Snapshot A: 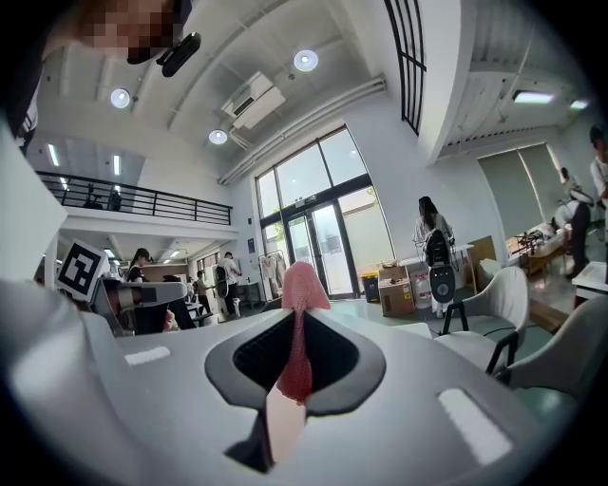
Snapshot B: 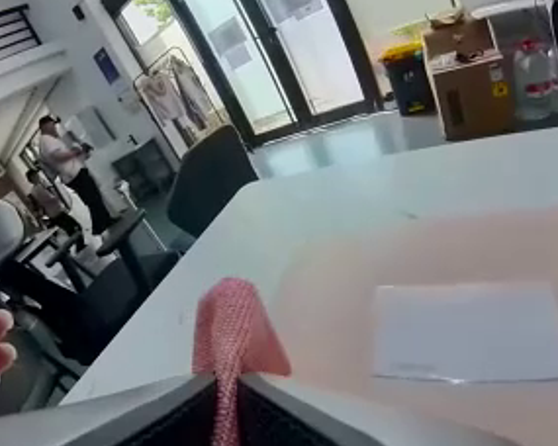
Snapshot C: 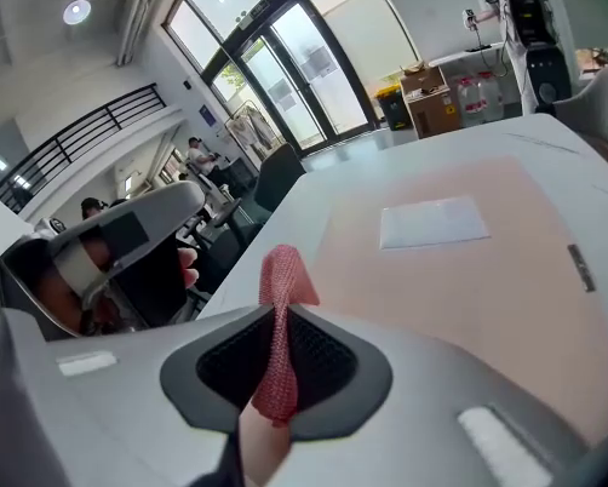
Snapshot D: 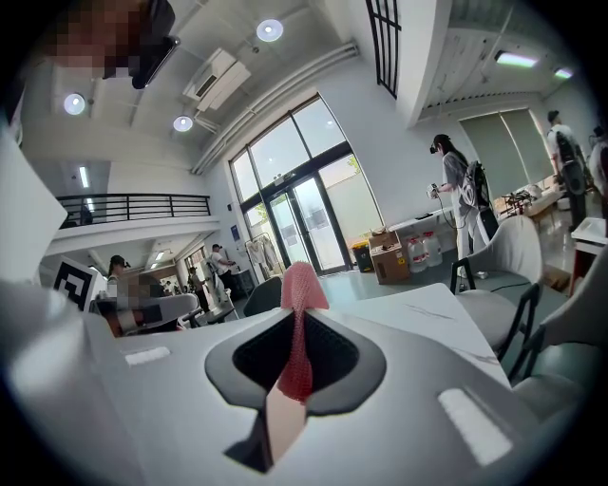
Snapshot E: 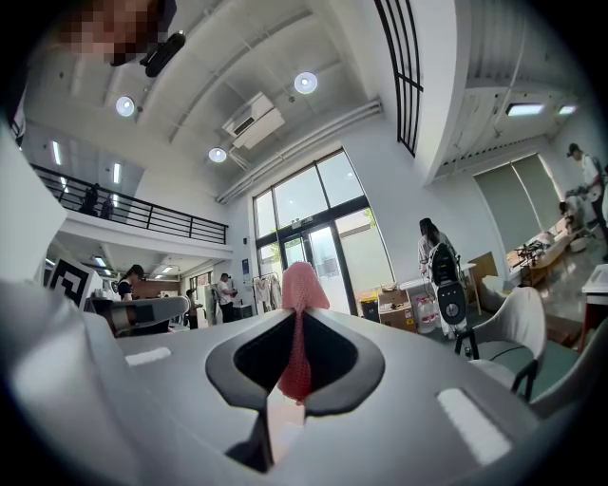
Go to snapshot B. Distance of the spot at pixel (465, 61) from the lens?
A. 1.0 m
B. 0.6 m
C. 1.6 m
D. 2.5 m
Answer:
C. 1.6 m
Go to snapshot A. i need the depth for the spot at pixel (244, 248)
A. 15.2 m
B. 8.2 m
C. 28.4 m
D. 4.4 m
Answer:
D. 4.4 m
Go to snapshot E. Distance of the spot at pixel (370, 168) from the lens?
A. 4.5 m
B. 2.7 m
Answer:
B. 2.7 m
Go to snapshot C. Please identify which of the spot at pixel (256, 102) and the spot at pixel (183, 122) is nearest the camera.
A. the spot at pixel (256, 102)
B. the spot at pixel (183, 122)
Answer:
A. the spot at pixel (256, 102)
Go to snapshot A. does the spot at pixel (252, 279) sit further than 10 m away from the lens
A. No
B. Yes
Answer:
A. No
